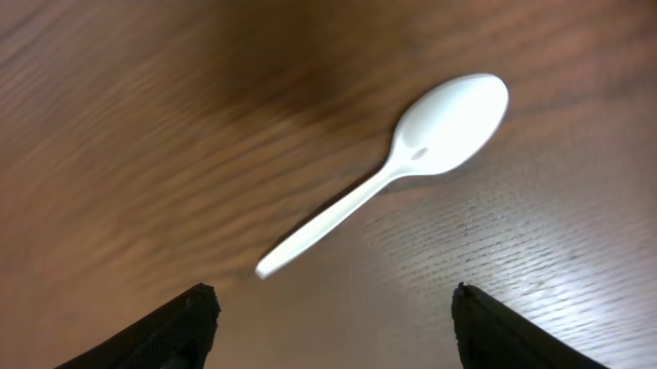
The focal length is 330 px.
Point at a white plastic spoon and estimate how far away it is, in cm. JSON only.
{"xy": [450, 122], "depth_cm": 16.1}
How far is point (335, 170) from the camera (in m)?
0.184
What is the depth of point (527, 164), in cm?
16.5
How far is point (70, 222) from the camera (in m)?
0.227
